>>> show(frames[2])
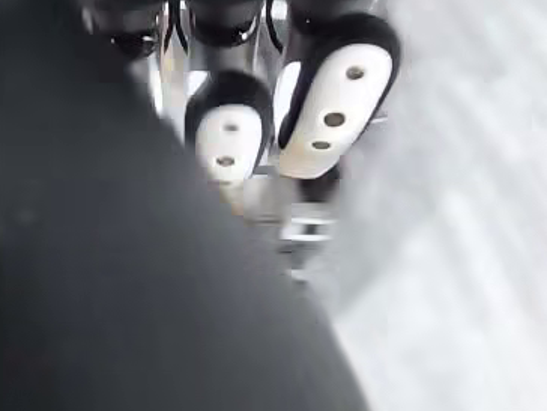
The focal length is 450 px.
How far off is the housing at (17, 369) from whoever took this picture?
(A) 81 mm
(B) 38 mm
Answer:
(B) 38 mm
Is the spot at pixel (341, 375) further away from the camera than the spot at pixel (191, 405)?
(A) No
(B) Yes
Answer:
(B) Yes
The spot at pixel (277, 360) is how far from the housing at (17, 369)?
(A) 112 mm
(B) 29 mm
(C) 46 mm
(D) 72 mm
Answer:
(B) 29 mm
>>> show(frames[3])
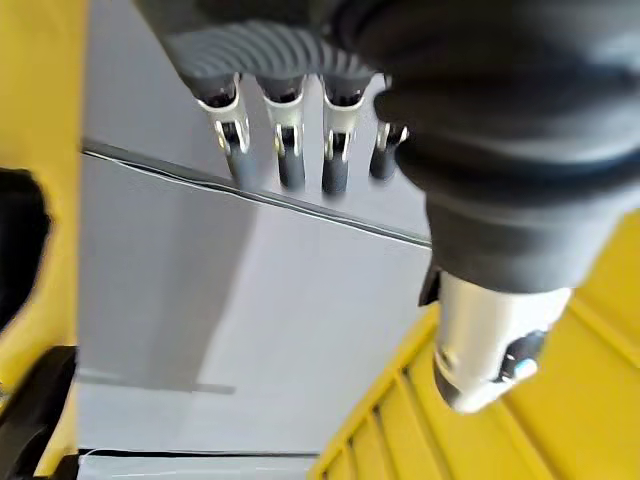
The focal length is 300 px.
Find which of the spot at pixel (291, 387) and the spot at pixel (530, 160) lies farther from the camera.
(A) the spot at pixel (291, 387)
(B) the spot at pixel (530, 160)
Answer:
(A) the spot at pixel (291, 387)
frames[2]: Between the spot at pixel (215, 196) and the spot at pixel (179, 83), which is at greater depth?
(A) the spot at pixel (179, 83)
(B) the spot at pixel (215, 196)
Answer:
(A) the spot at pixel (179, 83)
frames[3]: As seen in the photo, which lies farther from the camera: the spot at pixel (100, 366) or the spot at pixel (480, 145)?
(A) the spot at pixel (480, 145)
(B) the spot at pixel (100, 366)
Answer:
(B) the spot at pixel (100, 366)
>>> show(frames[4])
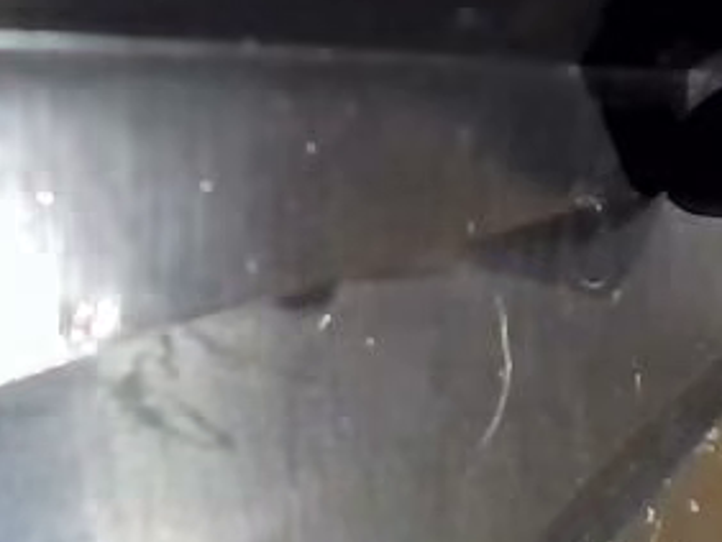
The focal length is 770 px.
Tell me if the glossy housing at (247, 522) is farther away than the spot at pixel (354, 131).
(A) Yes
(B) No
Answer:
(B) No
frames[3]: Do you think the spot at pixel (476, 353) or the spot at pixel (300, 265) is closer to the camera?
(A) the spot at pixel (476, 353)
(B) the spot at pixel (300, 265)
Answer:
(A) the spot at pixel (476, 353)
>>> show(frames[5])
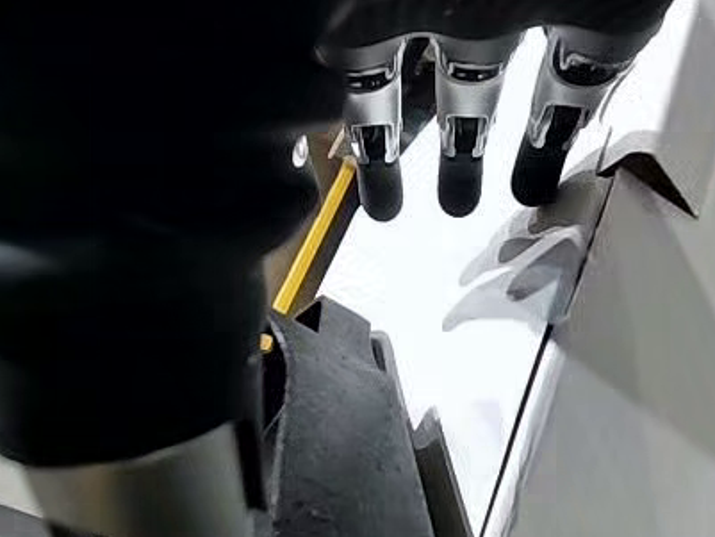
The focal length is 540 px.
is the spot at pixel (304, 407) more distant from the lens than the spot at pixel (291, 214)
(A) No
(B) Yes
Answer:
(B) Yes
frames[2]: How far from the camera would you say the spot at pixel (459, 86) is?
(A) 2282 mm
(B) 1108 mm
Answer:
(B) 1108 mm
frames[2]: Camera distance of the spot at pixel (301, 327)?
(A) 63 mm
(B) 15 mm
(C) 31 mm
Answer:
(A) 63 mm
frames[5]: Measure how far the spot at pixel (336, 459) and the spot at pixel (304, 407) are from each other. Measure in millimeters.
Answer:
12 mm
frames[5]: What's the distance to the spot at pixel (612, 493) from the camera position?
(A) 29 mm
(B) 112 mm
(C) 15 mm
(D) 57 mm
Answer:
(B) 112 mm
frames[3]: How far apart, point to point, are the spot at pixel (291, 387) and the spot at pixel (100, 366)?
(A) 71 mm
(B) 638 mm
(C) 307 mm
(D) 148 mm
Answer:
(B) 638 mm
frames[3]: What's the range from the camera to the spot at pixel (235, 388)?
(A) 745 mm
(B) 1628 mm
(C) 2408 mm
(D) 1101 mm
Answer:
(D) 1101 mm
